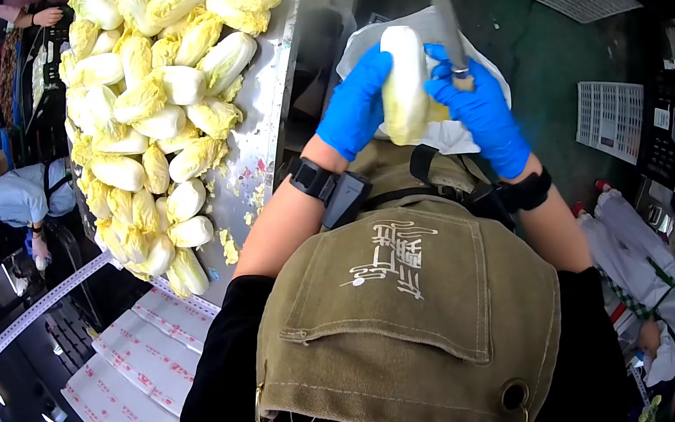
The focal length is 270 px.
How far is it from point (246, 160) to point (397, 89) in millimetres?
378

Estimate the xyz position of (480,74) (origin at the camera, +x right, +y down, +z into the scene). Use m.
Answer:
(0.154, -0.143, 0.233)

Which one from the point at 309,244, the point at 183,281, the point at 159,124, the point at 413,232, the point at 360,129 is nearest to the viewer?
the point at 413,232

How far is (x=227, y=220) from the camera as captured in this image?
24.73 inches

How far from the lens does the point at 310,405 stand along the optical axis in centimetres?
10.4

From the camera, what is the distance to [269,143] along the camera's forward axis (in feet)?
1.626

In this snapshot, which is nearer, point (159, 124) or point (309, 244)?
point (309, 244)

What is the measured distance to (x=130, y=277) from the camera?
4.494ft

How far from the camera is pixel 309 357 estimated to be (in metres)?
0.136

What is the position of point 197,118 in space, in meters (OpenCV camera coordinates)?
(-0.278, -0.180, 0.463)

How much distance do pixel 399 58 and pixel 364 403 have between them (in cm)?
29.8

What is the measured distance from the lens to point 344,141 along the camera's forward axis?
29.5cm

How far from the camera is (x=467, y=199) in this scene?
0.317 meters

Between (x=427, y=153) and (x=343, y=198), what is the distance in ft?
0.532

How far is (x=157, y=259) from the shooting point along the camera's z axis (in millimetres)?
590

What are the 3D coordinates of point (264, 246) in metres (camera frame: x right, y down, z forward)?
(-0.089, 0.044, 0.318)

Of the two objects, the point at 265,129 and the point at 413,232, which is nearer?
the point at 413,232

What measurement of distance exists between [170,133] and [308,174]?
1.150 feet

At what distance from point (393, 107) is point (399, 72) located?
0.138ft

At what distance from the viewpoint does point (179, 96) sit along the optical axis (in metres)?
0.404

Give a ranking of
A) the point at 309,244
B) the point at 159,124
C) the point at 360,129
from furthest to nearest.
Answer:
1. the point at 159,124
2. the point at 360,129
3. the point at 309,244

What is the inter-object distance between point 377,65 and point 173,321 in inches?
53.66
